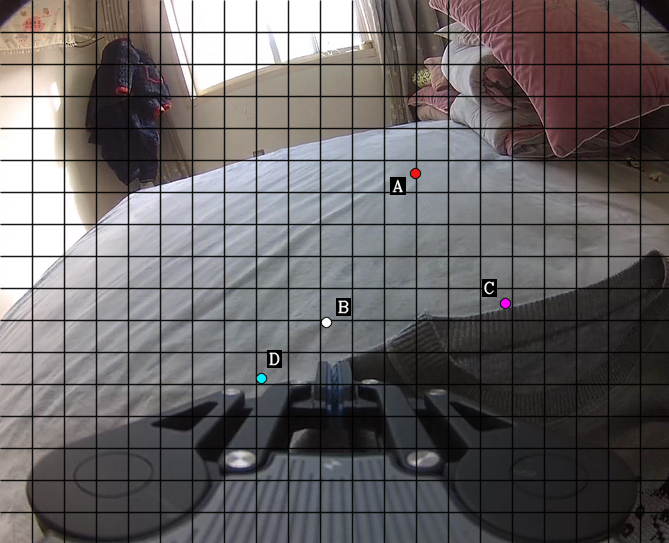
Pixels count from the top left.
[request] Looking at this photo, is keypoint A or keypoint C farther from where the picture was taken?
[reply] Keypoint A.
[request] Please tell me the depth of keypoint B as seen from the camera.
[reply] 27.6 cm.
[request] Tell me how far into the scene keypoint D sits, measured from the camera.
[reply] 24.0 cm.
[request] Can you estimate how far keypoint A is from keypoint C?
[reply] 40.5 cm.
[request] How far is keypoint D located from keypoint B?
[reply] 7.6 cm.
